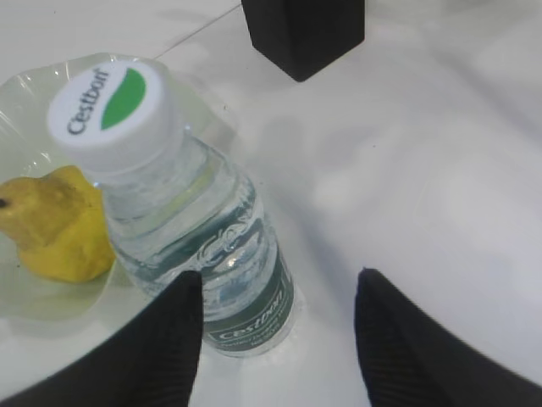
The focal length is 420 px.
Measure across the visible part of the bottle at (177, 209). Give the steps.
Physical size ~ 5.3 cm
Endpoints: (112, 244), (244, 174)
Size in pixels = sqrt((244 - 112)**2 + (244 - 174)**2) = 149 px
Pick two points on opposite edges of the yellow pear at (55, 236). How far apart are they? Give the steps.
Physical size ~ 6.6 cm
Endpoints: (43, 177), (65, 280)
Size in pixels = sqrt((65 - 43)**2 + (280 - 177)**2) = 105 px
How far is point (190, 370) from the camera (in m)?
0.10
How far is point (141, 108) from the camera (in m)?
0.10
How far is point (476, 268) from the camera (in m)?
0.24
